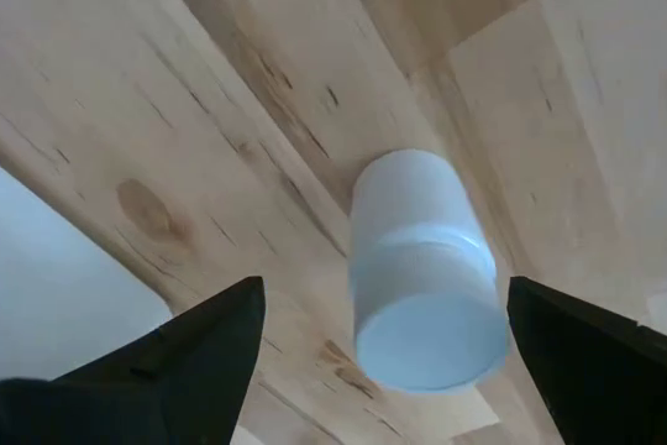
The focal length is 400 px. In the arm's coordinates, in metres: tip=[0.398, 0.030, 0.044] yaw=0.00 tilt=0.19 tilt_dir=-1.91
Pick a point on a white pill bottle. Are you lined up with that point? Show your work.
White pill bottle: at (425, 272)
Where the gripper would land: (391, 292)
Offset right in the picture ≈ 0.007 m
Offset up in the picture ≈ 0.018 m
Picture right, in the arm's axes = (cos(yaw), sin(yaw)) = (cos(0.00), sin(0.00)) = (1.000, 0.000)
Picture up, in the arm's axes = (-sin(yaw), cos(yaw)) = (0.000, 1.000)
Move = offset right · picture right + offset up · picture up = 0.007 · (1.000, 0.000) + 0.018 · (0.000, 1.000) = (0.007, 0.018) m
New position = tip + move = (0.398, 0.030) + (0.007, 0.018) = (0.405, 0.048) m
Length of the move = √(0.007² + 0.018²) = 0.019 m
Lined up (within 0.02 m)? 0.019 < 0.02, so yes
